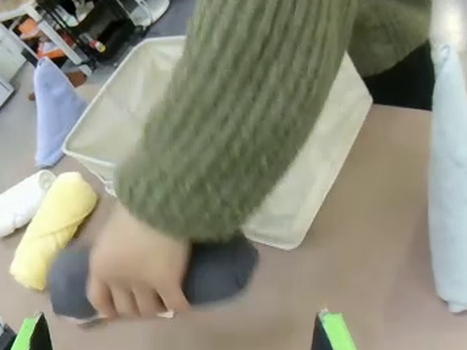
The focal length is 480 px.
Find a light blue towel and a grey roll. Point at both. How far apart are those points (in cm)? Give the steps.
Light blue towel: pixel (61, 107), depth ~ 107.5 cm
Grey roll: pixel (221, 267), depth ~ 40.3 cm
Gap in the image plane ~ 40.1 cm
Depth gap = 107.5 - 40.3 = 67.2 cm
Total distance = sqrt(gap in the image plane**2 + depth gap**2) = sqrt(40.1**2 + 67.2**2) = 78.3 cm
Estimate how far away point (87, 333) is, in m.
0.747
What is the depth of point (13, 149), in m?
3.495
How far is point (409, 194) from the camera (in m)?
0.556
